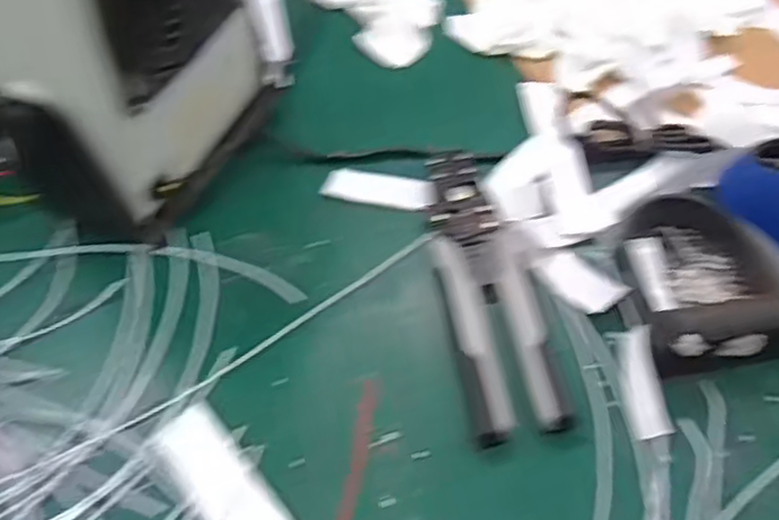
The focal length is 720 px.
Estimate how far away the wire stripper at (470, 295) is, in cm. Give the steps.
Edge pixels: (460, 150), (543, 430)
Physical size ≈ 17.2 cm
Size in the image = √((543 - 460)² + (430 - 150)²) = 292 px
Distance from the camera = focal length × physical size / size in the image = 720 × 17.2 / 292 = 42.4 cm
